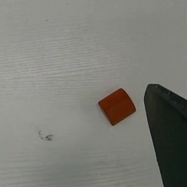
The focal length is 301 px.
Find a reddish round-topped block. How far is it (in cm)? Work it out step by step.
Location: (116, 105)
Edges: (104, 114), (130, 98)
Size in pixels = √((130 - 104)² + (114 - 98)²) = 31 px
True size ≈ 3.1 cm
Depth = focal length × true size / size in pixels = 301 × 3.1 / 31 = 30.1 cm
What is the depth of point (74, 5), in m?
0.344
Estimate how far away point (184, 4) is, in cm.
34.2
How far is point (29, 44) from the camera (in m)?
0.337
